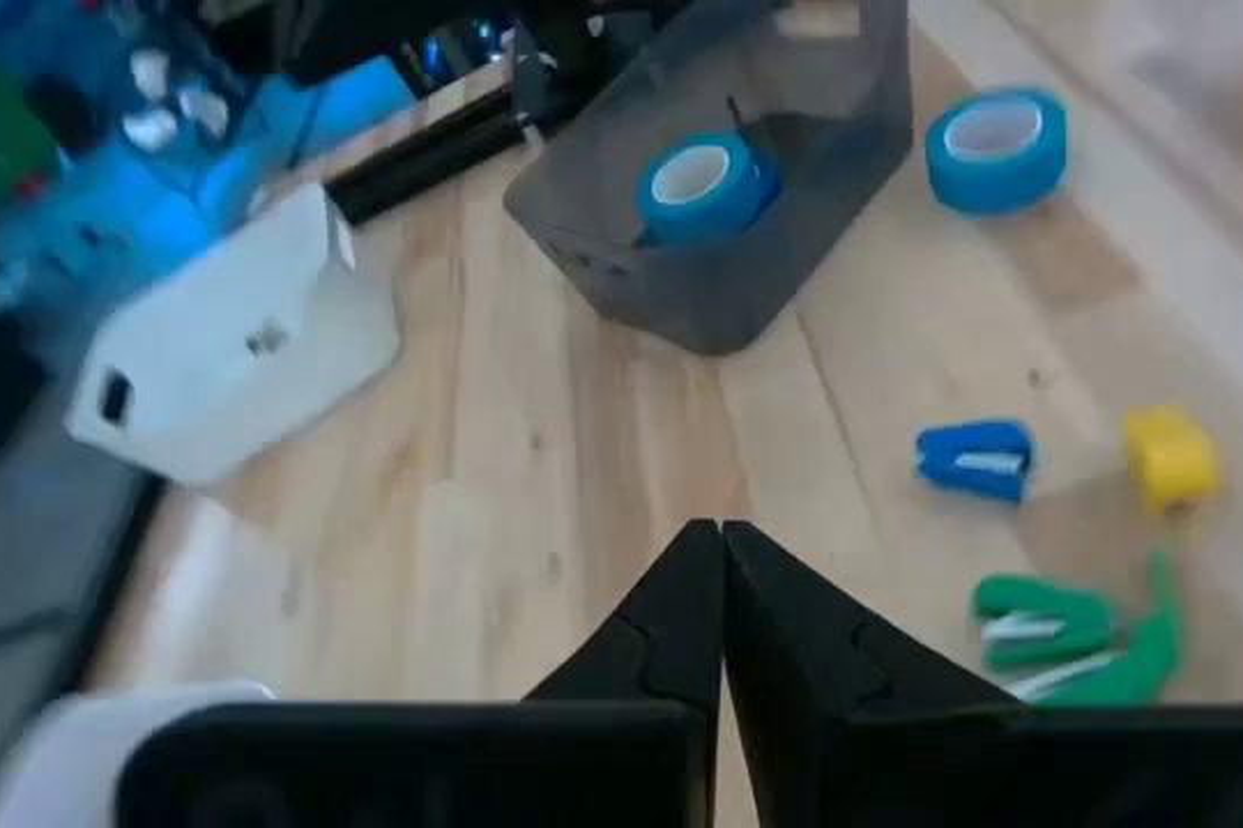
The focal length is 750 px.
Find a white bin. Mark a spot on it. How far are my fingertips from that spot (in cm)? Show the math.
Where the fingertips would meet: at (723, 552), depth ≈ 11.0 cm
White bin: at (201, 415), depth ≈ 45.5 cm
Ahead = object depth - fingertip depth = 45.5 - 11.0 = 34.5 cm
Right of the fingertips ≈ -28.9 cm
Down from the fingertips ≈ -2.4 cm
Distance = sqrt(ahead^2 + right^2 + down^2) = sqrt(34.5^2 + (-28.9)^2 + (-2.4)^2) = 45.1 cm
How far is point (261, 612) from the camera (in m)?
0.40
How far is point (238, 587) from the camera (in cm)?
42.0
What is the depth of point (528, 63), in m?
0.60
